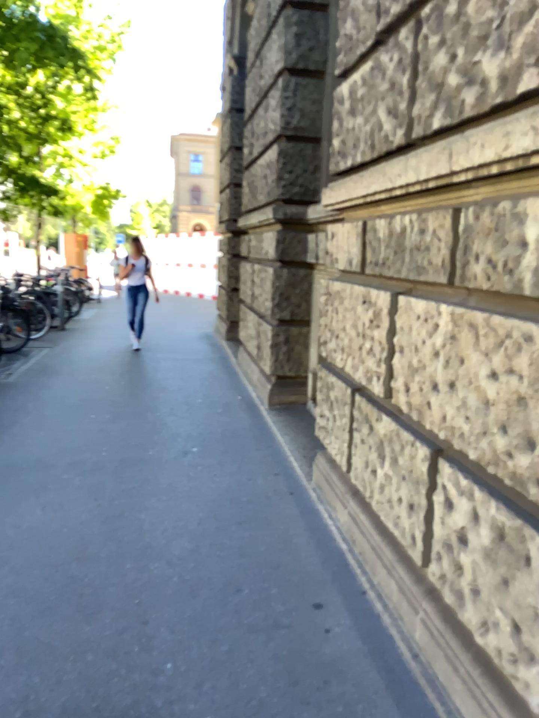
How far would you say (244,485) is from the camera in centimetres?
368

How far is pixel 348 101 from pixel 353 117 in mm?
123

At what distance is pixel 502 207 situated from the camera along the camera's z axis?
1587 mm

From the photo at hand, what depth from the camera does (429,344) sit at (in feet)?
6.68

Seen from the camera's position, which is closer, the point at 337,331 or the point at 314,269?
the point at 337,331

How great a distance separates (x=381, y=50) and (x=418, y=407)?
5.03 feet

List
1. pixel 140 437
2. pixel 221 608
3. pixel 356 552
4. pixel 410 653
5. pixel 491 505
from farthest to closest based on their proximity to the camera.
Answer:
1. pixel 140 437
2. pixel 356 552
3. pixel 221 608
4. pixel 410 653
5. pixel 491 505

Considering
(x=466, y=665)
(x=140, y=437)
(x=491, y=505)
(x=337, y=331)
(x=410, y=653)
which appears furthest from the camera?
(x=140, y=437)

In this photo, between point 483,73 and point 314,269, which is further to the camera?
point 314,269

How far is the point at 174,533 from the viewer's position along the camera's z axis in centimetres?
305

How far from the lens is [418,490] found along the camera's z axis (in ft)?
7.02

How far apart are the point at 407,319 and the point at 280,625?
1.29m

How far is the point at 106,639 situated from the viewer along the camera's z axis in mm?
2230

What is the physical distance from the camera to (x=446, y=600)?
193 centimetres

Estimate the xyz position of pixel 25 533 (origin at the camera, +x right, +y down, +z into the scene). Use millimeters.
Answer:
(-1265, 908, 3062)

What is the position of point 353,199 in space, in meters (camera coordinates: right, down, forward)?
(0.39, -0.74, 2.79)

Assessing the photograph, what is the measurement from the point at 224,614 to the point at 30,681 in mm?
735

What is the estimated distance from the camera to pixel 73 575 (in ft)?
8.73

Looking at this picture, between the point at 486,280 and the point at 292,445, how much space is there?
282cm

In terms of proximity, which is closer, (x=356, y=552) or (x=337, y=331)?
(x=356, y=552)

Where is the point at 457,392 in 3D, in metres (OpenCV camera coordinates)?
(0.58, 0.11, 1.85)

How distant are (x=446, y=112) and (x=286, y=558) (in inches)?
79.9

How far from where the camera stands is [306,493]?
140 inches
